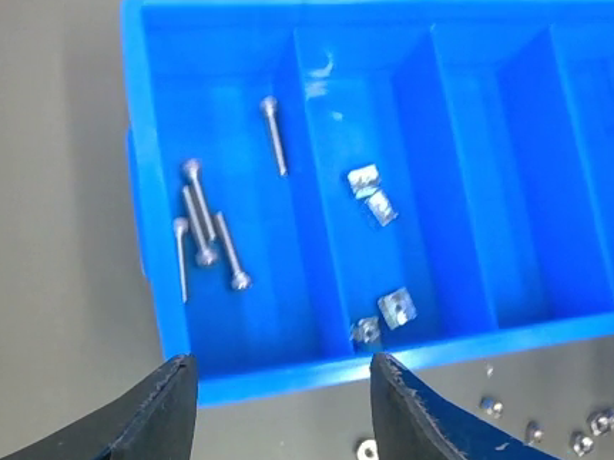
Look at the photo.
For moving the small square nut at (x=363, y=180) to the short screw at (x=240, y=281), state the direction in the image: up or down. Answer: Down.
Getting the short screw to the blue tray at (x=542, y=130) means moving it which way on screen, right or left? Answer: Right.
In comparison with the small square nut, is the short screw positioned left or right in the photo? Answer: Left.
